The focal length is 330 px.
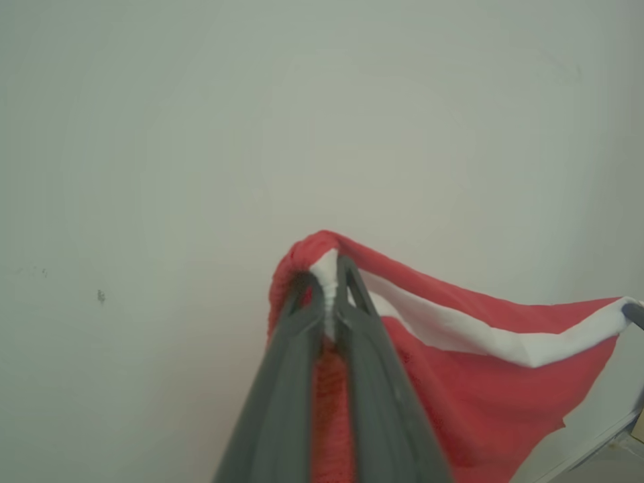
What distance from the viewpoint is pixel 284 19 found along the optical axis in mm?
245

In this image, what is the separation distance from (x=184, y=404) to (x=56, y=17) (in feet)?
0.862

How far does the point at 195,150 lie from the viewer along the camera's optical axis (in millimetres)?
214

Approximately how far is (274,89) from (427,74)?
0.177m

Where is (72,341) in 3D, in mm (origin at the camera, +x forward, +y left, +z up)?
(200, 161, -65)

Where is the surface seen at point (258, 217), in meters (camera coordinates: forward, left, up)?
(0.248, 0.048, 0.018)

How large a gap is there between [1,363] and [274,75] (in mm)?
263

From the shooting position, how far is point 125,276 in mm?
209

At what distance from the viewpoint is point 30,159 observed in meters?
0.172

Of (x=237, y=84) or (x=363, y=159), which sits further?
(x=363, y=159)

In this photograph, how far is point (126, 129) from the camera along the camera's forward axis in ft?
0.629

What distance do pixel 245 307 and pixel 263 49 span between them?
0.194 meters

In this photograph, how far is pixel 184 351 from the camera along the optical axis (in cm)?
24.0

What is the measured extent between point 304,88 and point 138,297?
0.207m

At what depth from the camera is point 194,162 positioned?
8.50 inches

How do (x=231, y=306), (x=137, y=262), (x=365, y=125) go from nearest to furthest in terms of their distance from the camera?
(x=137, y=262)
(x=231, y=306)
(x=365, y=125)

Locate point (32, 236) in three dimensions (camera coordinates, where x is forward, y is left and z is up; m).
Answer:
(0.180, 0.168, 0.003)

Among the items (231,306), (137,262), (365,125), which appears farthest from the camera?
(365,125)

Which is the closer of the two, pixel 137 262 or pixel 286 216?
pixel 137 262

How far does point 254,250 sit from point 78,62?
0.507 ft

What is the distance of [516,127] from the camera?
0.409 metres

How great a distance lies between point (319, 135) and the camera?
0.956 ft
